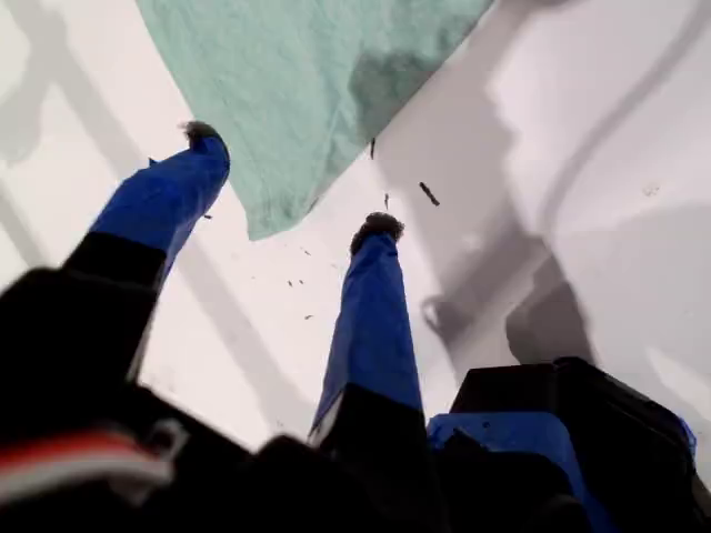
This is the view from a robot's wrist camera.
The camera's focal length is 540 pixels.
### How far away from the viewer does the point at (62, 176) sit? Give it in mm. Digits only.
379

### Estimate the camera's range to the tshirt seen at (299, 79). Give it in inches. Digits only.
11.2

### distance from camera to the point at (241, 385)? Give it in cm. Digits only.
37.4

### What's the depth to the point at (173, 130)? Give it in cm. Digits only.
32.6

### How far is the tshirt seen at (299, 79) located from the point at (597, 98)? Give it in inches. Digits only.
5.6

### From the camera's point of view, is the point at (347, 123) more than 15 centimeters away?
yes

